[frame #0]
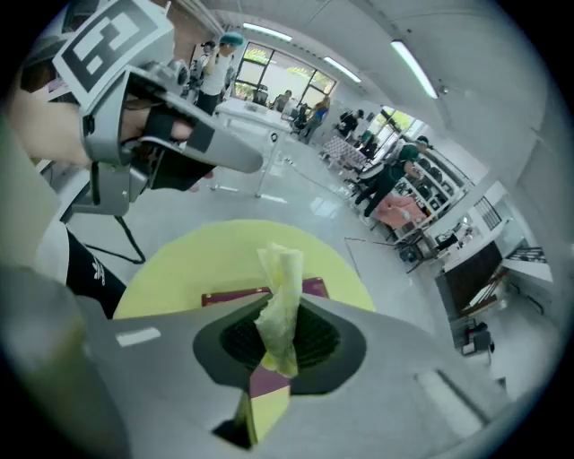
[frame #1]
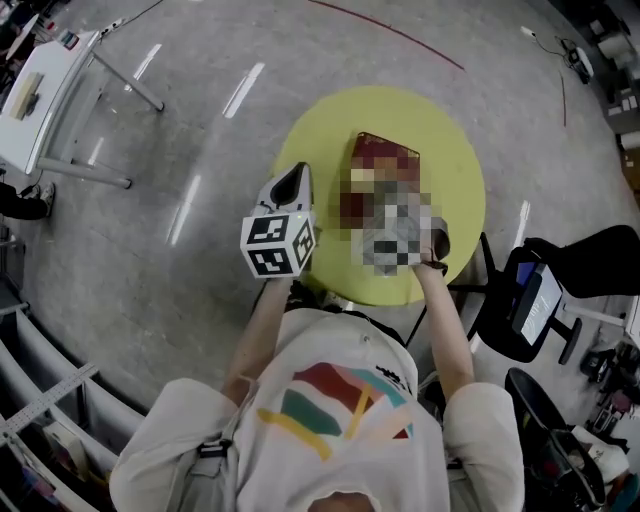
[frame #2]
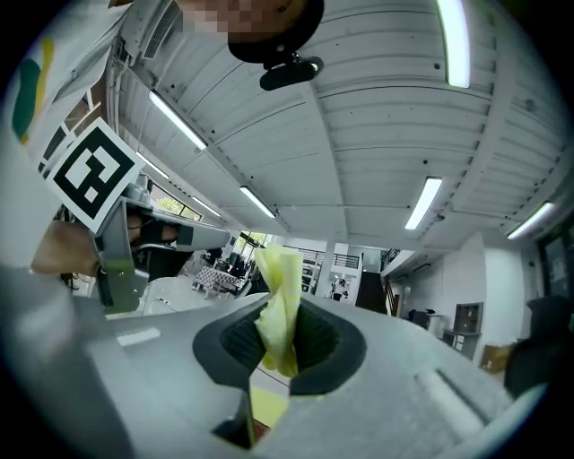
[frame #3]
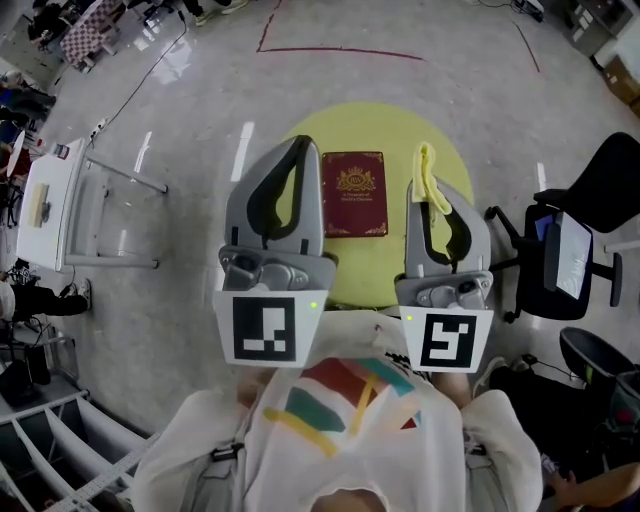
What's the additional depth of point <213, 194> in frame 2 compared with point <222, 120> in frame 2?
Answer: Estimated 7.5 ft.
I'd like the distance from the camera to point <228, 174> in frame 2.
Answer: Approximately 8.2 ft.
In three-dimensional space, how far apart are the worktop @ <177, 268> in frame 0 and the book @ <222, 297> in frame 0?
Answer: Estimated: 0.4 ft.
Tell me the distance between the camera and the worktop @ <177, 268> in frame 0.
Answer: That's 0.7 ft.
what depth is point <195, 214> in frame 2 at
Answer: Roughly 17.9 ft from the viewpoint.
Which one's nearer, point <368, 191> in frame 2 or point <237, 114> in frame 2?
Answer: Point <237, 114> in frame 2.
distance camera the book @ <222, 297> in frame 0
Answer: 0.6 ft from the camera.
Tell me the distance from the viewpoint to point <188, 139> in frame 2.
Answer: 6.7 ft, roughly.
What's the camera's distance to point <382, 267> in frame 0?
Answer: Point <382, 267> in frame 0 sits about 5.6 ft away.
